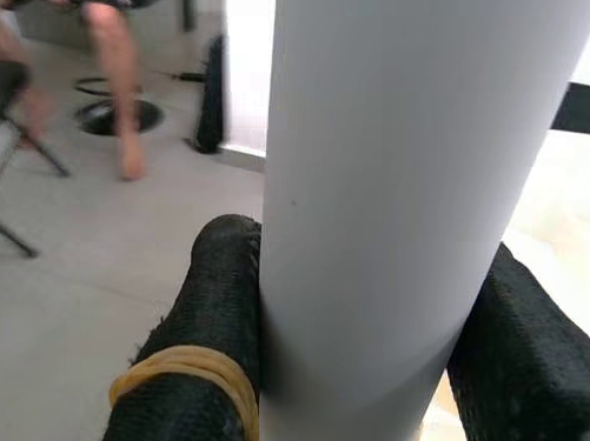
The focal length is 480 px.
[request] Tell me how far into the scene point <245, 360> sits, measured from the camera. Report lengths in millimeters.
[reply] Estimated at 61mm.
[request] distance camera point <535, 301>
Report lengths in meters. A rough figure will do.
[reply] Point <535, 301> sits about 0.07m away.
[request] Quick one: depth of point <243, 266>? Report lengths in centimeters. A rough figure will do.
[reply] Point <243, 266> sits about 7cm away.
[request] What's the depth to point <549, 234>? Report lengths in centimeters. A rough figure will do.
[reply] Somewhere near 31cm.
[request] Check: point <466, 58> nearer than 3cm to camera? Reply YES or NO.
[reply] NO
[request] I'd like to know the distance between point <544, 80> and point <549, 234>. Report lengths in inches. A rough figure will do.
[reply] Best guess: 12in.
